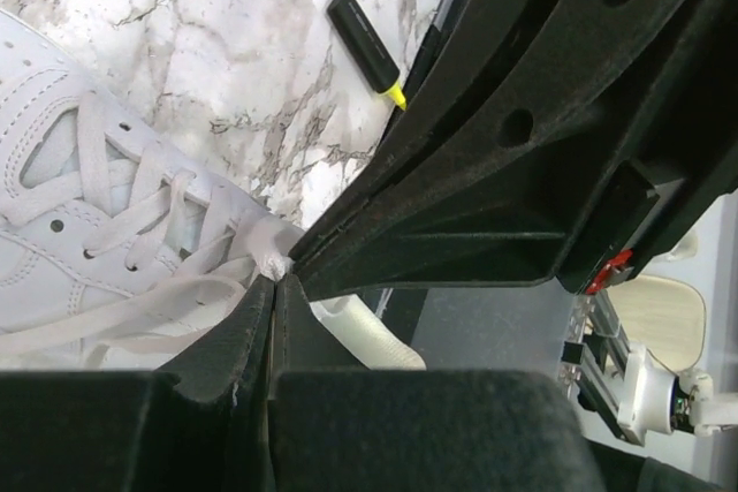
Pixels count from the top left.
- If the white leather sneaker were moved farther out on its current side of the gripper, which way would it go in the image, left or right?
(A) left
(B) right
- A
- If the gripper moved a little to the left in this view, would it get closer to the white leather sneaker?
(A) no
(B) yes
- B
